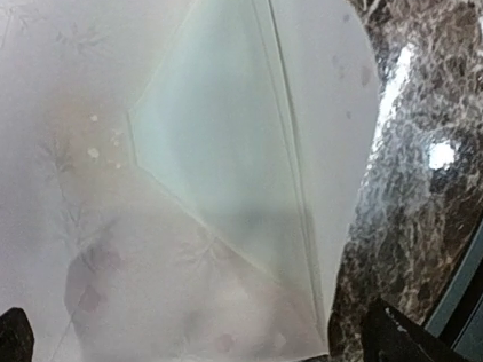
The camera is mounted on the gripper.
Would the envelope at pixel (165,64) remain out ahead of the end effector after it moves 2.6 centimetres forward?
[A] Yes
[B] No
A
Horizontal alignment with the envelope at pixel (165,64) requires moving which way, left or right?
[A] right
[B] left
B
Vertically, in the tool's frame, how far is it from the tool tip's line to the envelope at pixel (165,64)?
[A] 5.5 centimetres up
[B] 5.5 centimetres down
A
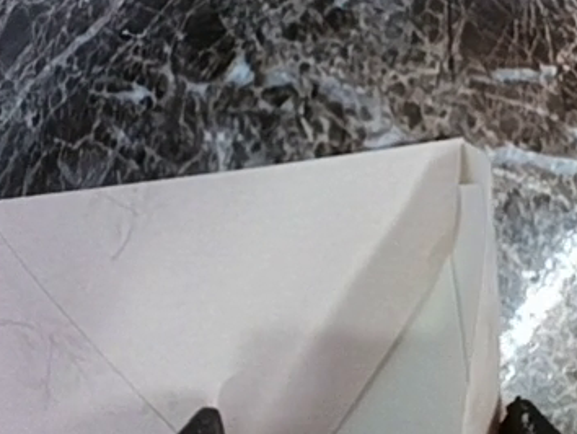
Vertically, in the tool's frame, how far is it from the tool tip's line to the envelope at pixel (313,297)? [cm]
2.0 centimetres up
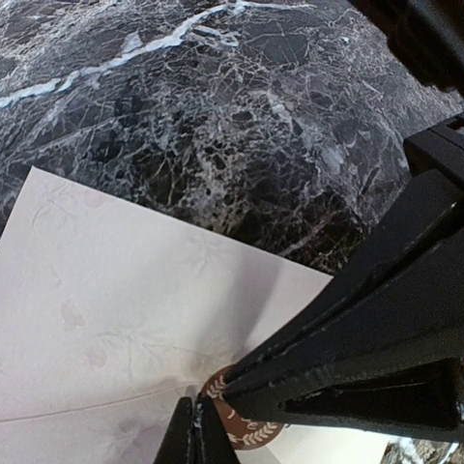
Vertically, in the tool's frame, how far is it from the tool tip's line to the envelope at pixel (113,304)?
[A] 2.5 centimetres up
[B] 2.5 centimetres down
A
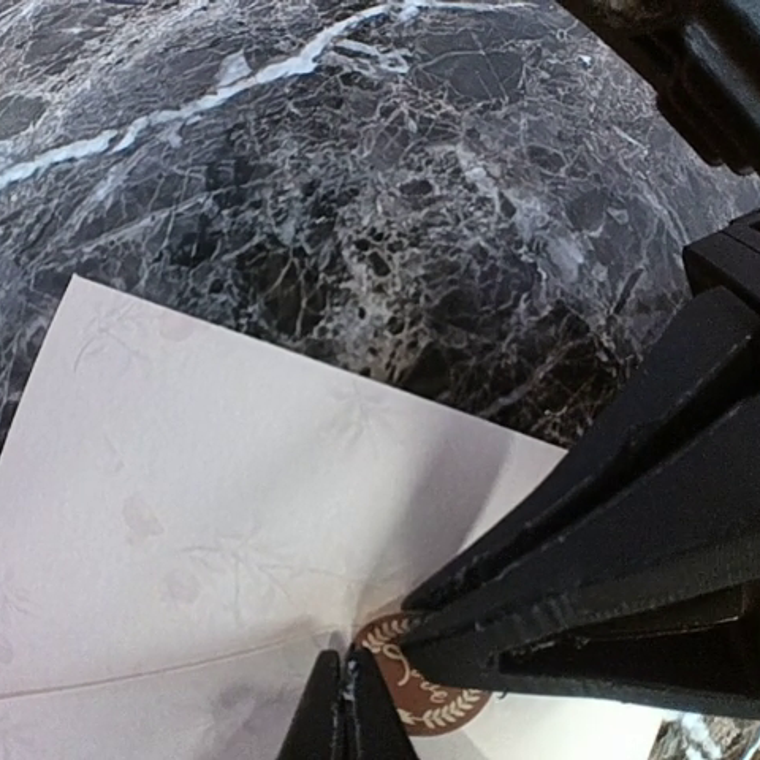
Vertically, in the tool's frame, how far is it from the tool tip's line to the round brown seal sticker? [cm]
1.2 centimetres down
